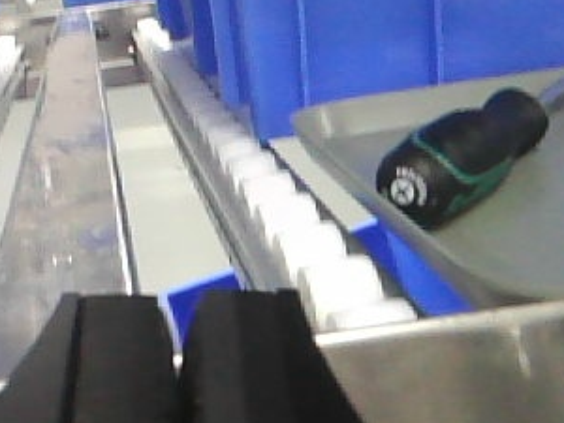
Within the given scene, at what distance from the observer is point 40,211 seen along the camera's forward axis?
29.8 centimetres

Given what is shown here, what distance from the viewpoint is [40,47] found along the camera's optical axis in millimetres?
1065

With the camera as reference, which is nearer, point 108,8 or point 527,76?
point 527,76

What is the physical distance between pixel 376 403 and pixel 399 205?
0.373ft

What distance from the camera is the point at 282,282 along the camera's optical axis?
32.7 centimetres

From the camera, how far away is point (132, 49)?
111.2 cm

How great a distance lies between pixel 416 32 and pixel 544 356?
26.9 centimetres

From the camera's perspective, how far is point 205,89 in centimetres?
61.8

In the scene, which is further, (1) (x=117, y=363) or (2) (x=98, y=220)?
(2) (x=98, y=220)

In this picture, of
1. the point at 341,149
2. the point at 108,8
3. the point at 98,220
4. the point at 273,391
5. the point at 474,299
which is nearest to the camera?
the point at 273,391

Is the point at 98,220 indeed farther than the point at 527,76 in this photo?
No

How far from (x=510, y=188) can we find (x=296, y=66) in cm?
13.5

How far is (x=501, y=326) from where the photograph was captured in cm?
20.4

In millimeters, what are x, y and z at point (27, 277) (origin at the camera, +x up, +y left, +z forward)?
(-18, 70, 251)

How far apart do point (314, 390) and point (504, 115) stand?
0.27 m

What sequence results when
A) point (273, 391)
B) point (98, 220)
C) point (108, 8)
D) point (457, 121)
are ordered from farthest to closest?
point (108, 8) → point (457, 121) → point (98, 220) → point (273, 391)

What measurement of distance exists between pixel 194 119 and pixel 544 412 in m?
0.38

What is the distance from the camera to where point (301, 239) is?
0.33 meters

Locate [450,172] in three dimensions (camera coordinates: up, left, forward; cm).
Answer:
(1.3, -5.3, 30.3)

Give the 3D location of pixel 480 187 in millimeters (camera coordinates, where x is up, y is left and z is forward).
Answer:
(9, -66, 319)

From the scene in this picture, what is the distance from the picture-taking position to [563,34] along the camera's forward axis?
1.535 feet

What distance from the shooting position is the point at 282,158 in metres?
0.46

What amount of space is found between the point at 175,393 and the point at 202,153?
417mm
